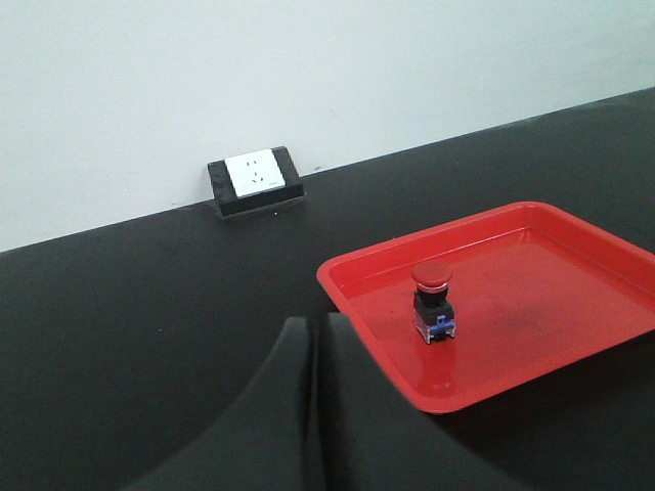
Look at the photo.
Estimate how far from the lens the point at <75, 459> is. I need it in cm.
Maybe 43.8 cm.
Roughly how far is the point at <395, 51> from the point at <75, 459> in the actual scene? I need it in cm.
~78.6 cm
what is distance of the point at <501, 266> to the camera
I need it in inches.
It's 23.7 in away.
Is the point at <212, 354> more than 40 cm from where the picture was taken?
Yes
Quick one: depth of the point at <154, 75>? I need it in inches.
The camera is 31.6 in from the point at <154, 75>.
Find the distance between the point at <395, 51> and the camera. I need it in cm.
The camera is 91.8 cm from the point at <395, 51>.
